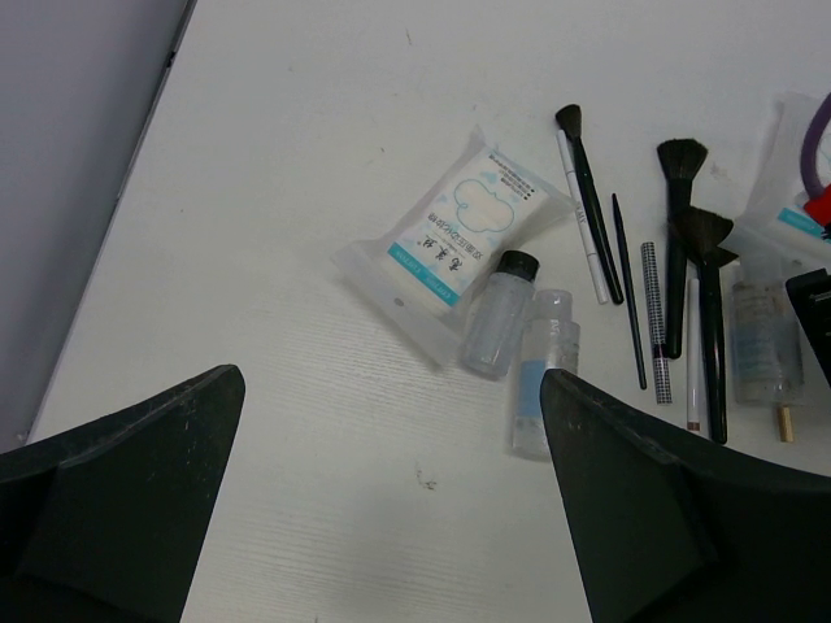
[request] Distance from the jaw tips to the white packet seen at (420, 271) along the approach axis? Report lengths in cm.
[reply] Measured along the approach axis, the fingertips are short of the white packet seen at (420, 271) by 17.5 centimeters.
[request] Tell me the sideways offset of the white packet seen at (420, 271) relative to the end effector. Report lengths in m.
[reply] In the left-right direction, the white packet seen at (420, 271) is displaced from the claw by 0.012 meters right.
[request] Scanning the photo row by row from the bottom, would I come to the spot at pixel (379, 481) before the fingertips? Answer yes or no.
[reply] Yes.
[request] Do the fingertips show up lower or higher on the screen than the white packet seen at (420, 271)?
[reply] The fingertips are lower in the photo.
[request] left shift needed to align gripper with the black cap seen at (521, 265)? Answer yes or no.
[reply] No.
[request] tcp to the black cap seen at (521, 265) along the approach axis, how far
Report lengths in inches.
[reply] The remaining forward travel before the fingers are even with the black cap seen at (521, 265) is 7.3 inches.
